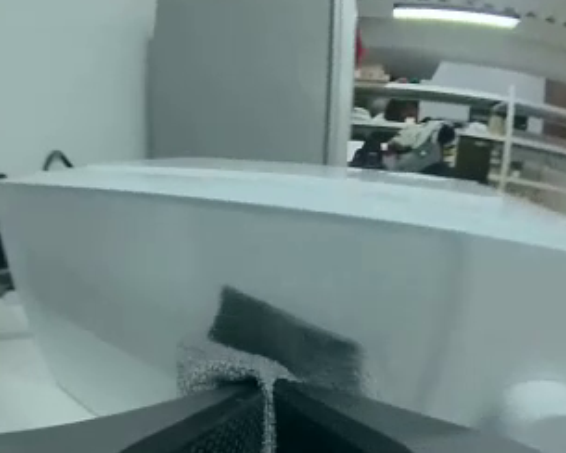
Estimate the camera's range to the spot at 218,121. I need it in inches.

Around 32.0 inches

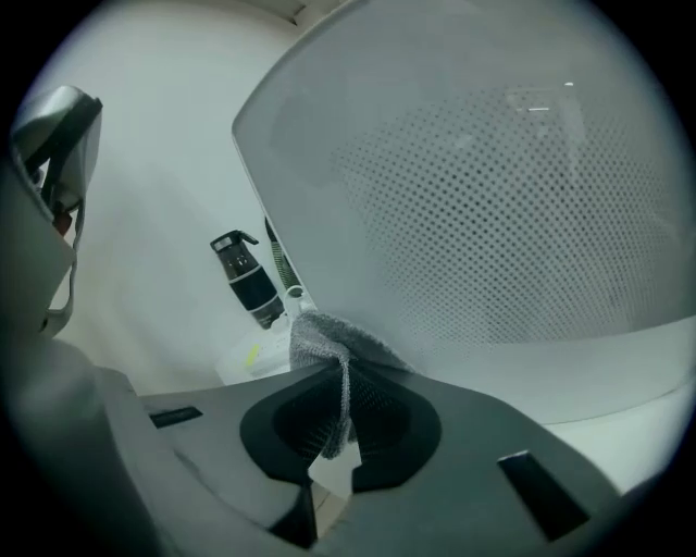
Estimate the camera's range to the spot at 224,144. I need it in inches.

Around 16.9 inches

